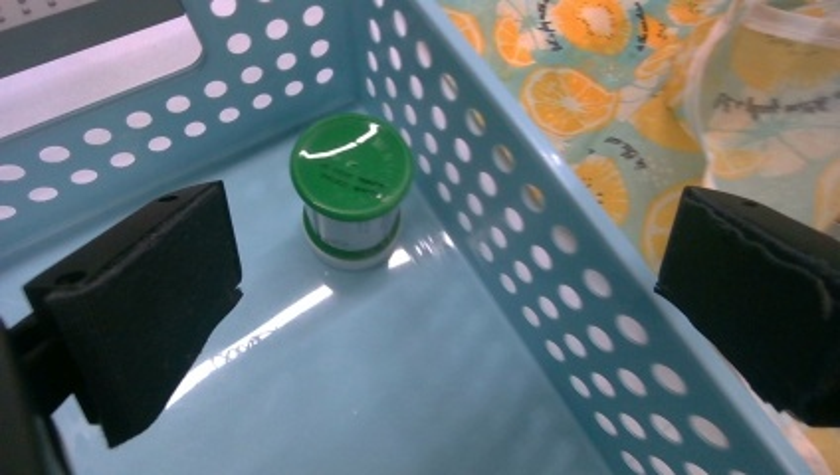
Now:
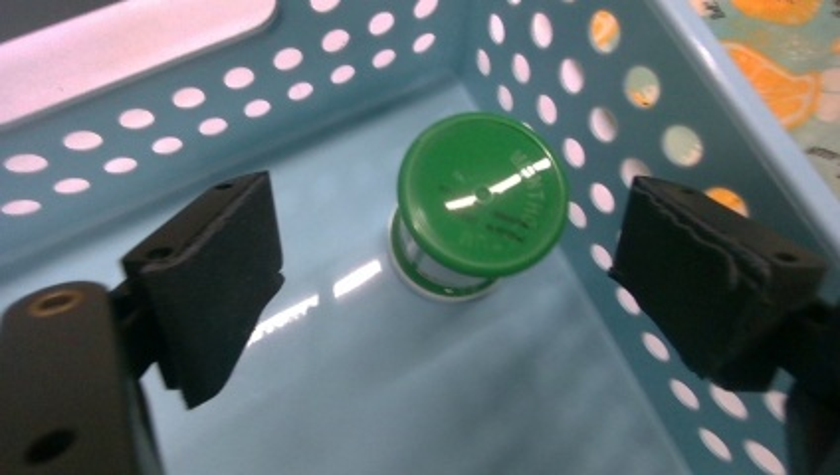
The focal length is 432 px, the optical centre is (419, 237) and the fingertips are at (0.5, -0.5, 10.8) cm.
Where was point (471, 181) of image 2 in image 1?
[340, 157]
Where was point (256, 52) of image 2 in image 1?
[189, 84]
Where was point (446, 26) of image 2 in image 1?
[341, 63]
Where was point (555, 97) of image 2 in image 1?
[412, 105]
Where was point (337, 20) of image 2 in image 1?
[251, 59]
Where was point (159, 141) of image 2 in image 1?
[116, 156]
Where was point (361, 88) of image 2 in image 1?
[280, 111]
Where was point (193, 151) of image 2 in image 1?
[145, 164]
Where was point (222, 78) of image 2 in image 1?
[165, 104]
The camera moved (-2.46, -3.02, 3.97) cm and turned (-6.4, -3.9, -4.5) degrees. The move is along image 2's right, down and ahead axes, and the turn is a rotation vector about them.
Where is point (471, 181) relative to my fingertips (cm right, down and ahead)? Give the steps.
Match in image 1: (340, 157)
Lens distortion: small
Without the rotation = (340, 157) rotated by (6.4, 3.9, 4.5) degrees = (377, 102)
Parallax in x = 377 - 471 = -94 px
Pixels from centre = 377 - 419 = -42 px
Depth = (focal length · move right - pixels from centre · move ahead) / parallax = (432 · (-2.46) - (-42) · 3.97) / (-94) = (-1062.72 - (-166.74)) / (-94) = -895.98 / (-94) = 9.5 cm
Right of the camera = (x - centre x) · depth / focal length = (471 - 419) · 9.5 / 432 = 1.1 cm
Down from the camera = (y - centre y) · depth / focal length = (181 - 237) · 9.5 / 432 = -1.2 cm
Offset = (right, down, depth) - fingertips = (1.1, -1.2, 9.5) - (0.5, -0.5, 10.8) = (0.6, -0.7, -1.3) cm
Would closing now pinch that exact spot? maybe
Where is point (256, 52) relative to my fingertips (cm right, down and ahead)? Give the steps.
Match in image 1: (189, 84)
Lens distortion: small
Without the rotation = (189, 84) rotated by (6.4, 3.9, 4.5) degrees = (230, 16)
Parallax in y = 16 - 52 = -36 px
Pixels from centre = 16 - 237 = -221 px
Depth = (focal length · move down - pixels from centre · move ahead) / parallax = (432 · (-3.02) - (-221) · 3.97) / (-36) = (-1304.64 - (-877.37)) / (-36) = -427.27 / (-36) = 11.9 cm
Right of the camera = (x - centre x) · depth / focal length = (256 - 419) · 11.9 / 432 = -4.5 cm
Down from the camera = (y - centre y) · depth / focal length = (52 - 237) · 11.9 / 432 = -5.1 cm
Offset = (right, down, depth) - fingertips = (-4.5, -5.1, 11.9) - (0.5, -0.5, 10.8) = (-5.0, -4.6, 1.1) cm
Would closing now pinch that exact spot? no
